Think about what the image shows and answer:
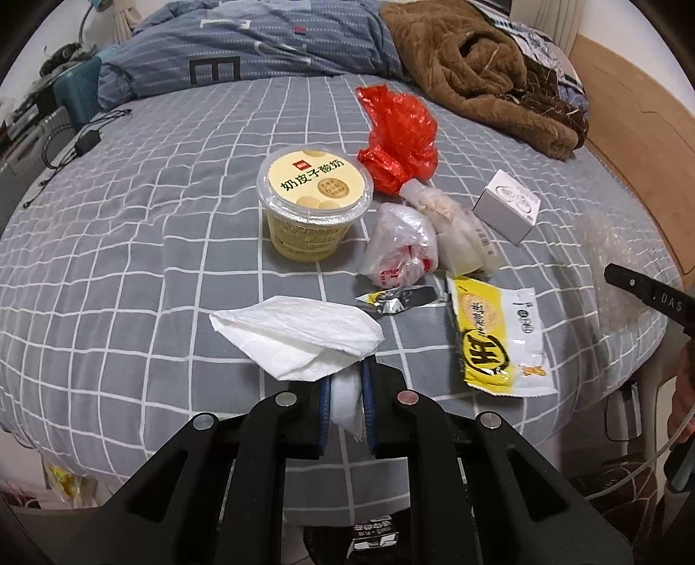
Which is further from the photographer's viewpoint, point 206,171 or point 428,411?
point 206,171

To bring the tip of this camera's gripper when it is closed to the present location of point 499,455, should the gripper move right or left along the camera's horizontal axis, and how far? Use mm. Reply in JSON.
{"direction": "right", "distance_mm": 40}

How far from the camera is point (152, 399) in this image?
140mm

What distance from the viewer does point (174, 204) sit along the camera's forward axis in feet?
0.79

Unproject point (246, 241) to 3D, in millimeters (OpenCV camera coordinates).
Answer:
(-86, -39, 220)

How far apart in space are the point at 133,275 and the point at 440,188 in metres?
0.34

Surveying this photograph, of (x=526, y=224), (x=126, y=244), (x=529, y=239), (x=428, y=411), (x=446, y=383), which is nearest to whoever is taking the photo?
(x=428, y=411)

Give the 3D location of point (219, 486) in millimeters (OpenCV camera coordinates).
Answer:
(-36, 57, 54)

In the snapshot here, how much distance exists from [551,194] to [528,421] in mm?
406

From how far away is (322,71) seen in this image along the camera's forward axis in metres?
0.57

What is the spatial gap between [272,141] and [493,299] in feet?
1.08

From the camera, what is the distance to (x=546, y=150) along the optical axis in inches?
18.08

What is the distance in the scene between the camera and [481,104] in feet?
1.58

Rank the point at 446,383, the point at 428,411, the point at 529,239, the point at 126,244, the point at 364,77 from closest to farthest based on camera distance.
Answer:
1. the point at 428,411
2. the point at 446,383
3. the point at 126,244
4. the point at 529,239
5. the point at 364,77

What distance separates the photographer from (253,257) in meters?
0.21

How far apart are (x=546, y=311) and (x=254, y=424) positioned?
268 mm

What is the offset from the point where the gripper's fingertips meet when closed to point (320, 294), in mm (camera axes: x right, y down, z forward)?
(-19, -28, 73)

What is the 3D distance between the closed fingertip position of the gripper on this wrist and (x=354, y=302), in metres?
0.07

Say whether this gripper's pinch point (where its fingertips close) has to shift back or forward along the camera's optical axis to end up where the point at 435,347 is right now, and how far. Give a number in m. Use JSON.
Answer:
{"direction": "forward", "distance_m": 0.052}

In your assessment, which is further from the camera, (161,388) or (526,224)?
(526,224)

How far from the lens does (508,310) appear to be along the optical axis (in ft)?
0.63

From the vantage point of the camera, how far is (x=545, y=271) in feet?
0.80

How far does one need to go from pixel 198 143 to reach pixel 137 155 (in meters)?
0.12

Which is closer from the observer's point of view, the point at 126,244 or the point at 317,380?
the point at 317,380

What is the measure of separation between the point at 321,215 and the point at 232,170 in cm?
18.2

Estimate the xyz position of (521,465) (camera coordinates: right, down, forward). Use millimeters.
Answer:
(47, 48, 47)

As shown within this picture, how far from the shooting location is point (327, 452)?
0.473 feet
